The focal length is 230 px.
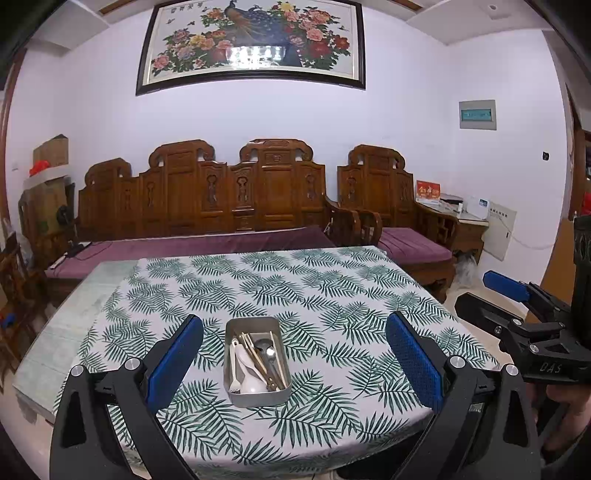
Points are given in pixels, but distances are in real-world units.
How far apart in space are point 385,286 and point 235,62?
1.75 meters

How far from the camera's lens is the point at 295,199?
5.242ft

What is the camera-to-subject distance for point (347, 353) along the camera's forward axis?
18.80 inches

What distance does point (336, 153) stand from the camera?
1602mm

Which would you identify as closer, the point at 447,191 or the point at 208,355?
the point at 208,355

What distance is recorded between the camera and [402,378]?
1.305ft

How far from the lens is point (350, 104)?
1.47 meters

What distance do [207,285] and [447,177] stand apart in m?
2.27

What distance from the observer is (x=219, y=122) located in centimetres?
137.5

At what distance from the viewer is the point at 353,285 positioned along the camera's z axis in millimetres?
751

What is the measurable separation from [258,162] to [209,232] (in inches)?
23.86

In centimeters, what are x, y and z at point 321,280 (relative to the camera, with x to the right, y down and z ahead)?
(9.1, 10.1, 77.9)

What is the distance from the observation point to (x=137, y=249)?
1.24 meters

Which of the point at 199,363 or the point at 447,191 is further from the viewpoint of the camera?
the point at 447,191

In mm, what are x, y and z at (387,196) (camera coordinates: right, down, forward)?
(749, -447, 1707)

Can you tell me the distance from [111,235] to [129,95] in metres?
1.15

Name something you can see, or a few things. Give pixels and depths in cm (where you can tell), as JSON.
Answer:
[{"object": "metal spoon", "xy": [268, 351], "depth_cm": 46.9}, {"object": "leaf-print cloth", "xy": [314, 295], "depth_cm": 69.6}, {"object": "matching armchair", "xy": [399, 211], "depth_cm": 172.8}, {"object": "carved wooden sofa", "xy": [207, 207], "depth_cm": 149.6}, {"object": "metal rectangular tin", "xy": [230, 369]}]
